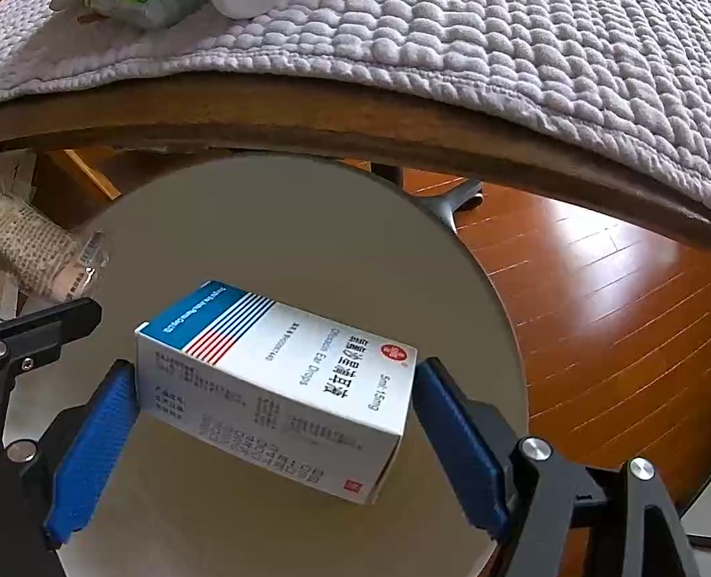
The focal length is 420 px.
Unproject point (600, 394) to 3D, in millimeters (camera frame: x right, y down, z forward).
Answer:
(544, 232, 777)

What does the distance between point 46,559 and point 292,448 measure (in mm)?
56

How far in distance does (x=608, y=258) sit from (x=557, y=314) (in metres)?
0.214

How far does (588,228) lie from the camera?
2.992 ft

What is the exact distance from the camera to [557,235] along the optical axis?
910mm

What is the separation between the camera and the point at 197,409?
0.088m

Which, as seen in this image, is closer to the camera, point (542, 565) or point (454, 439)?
point (542, 565)

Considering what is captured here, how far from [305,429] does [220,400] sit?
0.020 metres

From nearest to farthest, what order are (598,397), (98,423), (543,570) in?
1. (543,570)
2. (98,423)
3. (598,397)

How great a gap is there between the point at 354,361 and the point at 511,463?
0.043 metres

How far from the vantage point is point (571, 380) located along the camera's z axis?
0.794 meters

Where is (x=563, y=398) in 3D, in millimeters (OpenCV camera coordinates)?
(449, 232, 783)

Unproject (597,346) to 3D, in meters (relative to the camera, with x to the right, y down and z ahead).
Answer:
(0.548, 0.133, 0.813)

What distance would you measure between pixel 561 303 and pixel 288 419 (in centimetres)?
90.9

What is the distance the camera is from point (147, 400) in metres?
0.093

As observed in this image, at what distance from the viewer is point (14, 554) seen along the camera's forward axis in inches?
1.34

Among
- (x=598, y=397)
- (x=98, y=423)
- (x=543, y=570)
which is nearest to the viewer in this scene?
(x=543, y=570)

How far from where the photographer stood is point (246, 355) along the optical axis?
87 mm

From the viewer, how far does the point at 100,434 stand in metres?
0.071

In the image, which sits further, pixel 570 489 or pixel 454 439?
pixel 454 439

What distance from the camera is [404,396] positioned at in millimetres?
88

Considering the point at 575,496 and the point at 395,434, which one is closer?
the point at 575,496

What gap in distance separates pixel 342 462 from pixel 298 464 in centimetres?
1.1
